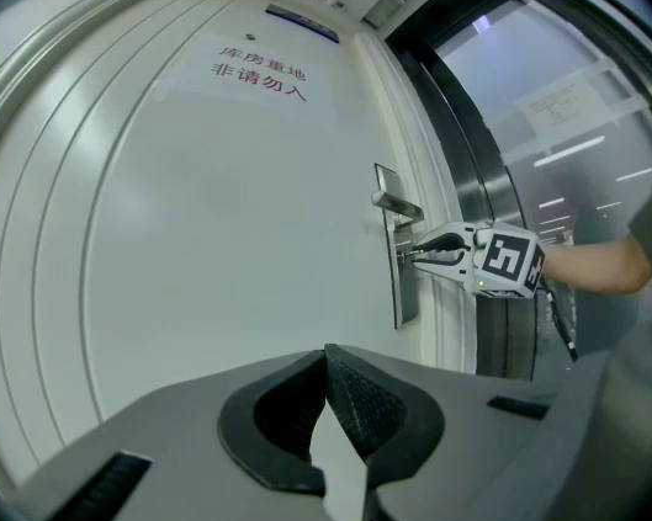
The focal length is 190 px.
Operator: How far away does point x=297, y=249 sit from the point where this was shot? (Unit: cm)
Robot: about 24.2cm
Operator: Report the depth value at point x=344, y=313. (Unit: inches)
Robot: about 10.4in
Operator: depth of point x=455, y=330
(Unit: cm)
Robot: about 35.2cm
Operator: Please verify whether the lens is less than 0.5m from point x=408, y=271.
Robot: yes
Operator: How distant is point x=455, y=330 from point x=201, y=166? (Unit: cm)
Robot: about 54.5cm
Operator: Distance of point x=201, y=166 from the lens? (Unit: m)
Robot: about 0.188m
